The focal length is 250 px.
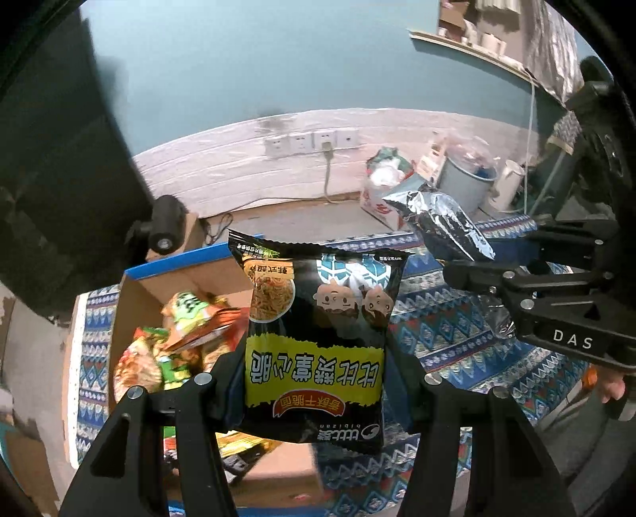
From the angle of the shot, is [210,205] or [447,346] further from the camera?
[210,205]

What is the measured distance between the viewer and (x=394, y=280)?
0.365ft

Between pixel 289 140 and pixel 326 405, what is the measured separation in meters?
0.846

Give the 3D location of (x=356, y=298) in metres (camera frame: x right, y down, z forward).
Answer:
(0.017, 0.013, 0.102)

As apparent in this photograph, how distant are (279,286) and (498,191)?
1296mm

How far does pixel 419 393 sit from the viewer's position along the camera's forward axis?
7.0cm

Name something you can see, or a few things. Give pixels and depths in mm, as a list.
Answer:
- grey bucket (465, 183): 753 mm
- silver foil bag (445, 223): 132 mm
- white kettle (509, 183): 845 mm
- black snack bag (318, 318): 96 mm
- blue-rimmed cardboard box (135, 310): 278 mm

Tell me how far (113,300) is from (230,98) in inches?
25.87

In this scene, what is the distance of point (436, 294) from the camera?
36.2 centimetres

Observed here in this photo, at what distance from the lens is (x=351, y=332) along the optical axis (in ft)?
0.320

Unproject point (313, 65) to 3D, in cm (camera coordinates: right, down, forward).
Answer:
(-0.8, -61.9, 55.8)

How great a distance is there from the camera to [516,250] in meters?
0.123

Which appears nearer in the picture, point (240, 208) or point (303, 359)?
point (303, 359)

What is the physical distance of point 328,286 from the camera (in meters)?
0.101

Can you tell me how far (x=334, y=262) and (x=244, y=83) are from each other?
0.763m

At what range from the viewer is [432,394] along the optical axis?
0.066 metres

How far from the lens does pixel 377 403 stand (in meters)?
0.091

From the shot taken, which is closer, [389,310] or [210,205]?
[389,310]
